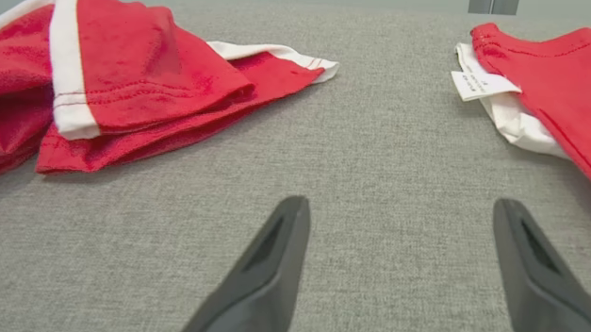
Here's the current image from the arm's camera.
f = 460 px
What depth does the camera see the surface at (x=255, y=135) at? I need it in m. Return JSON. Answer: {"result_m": 0.240}
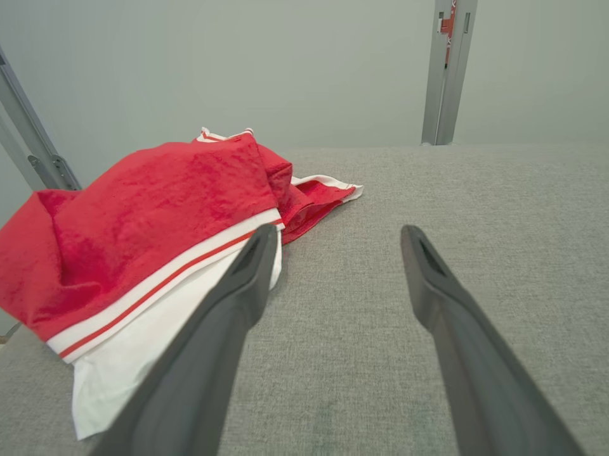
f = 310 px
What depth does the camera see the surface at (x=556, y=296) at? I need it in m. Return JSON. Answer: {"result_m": 0.190}
